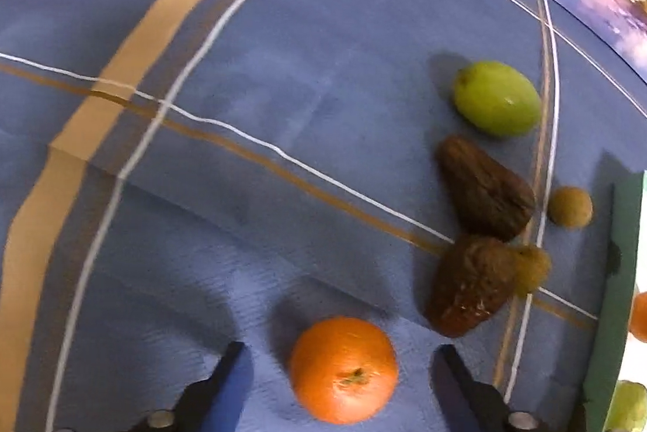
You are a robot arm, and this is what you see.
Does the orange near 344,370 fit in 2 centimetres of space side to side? No
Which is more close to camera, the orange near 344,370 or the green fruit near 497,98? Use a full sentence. Between the orange near 344,370 and the green fruit near 497,98, the lens is nearest to the orange.
